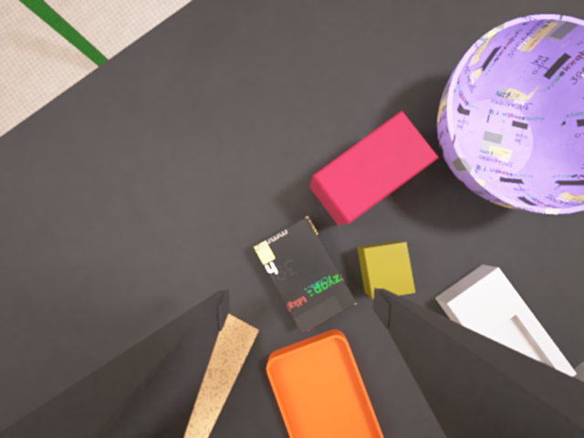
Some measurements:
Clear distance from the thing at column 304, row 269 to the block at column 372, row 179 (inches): 0.7
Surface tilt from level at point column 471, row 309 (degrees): 0
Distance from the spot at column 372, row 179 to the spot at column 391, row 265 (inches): 2.9
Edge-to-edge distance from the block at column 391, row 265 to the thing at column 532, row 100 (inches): 2.4
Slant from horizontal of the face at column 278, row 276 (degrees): 0
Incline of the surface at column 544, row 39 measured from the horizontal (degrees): 71
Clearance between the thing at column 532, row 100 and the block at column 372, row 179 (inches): 0.3
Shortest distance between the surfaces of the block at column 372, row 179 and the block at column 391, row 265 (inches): 1.0
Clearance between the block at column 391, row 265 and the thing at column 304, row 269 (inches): 0.5
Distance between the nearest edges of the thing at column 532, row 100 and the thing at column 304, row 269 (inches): 4.5
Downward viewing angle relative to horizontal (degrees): 87
